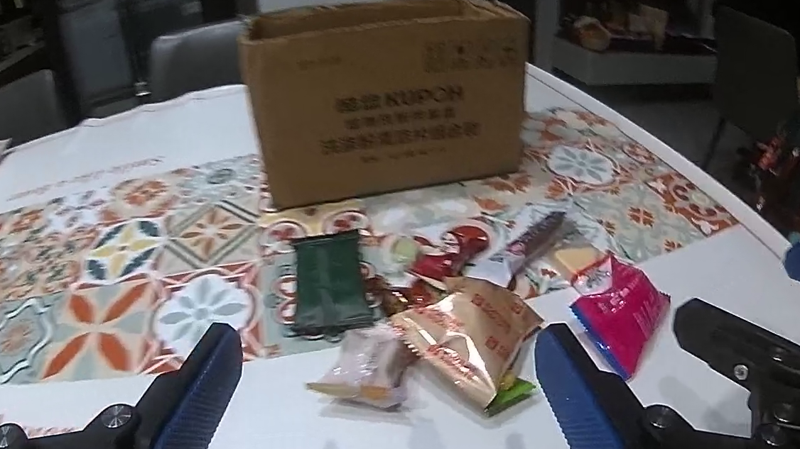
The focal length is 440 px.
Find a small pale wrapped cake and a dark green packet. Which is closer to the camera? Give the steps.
Small pale wrapped cake: at (369, 365), depth ≈ 21.0 cm
Dark green packet: at (330, 291), depth ≈ 28.0 cm
Compare the depths: 21.0 < 28.0
Answer: small pale wrapped cake
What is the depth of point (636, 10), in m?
2.22
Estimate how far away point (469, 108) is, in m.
0.35
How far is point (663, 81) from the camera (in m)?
2.27
